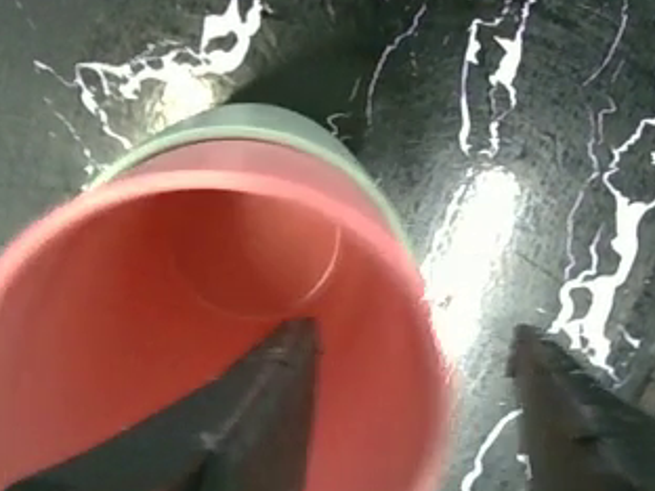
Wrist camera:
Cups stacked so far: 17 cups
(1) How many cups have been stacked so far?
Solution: 17 cups have been stacked so far.
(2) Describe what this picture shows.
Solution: A pink cup sits inside a green one on a shiny black surface with white veins, with dark gripper fingers reaching in from the bottom edge.
(3) I want to know how far the point at (103,51) is from the camera. In inches, please.
Solution: Approximately 10.7 in
(4) I need to know: is the pink cup @ (154,326) nearer the camera than the point at (603,309) is?
Solution: Yes
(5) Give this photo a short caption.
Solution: Nested cups on dark marbled surface
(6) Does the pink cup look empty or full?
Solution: Empty
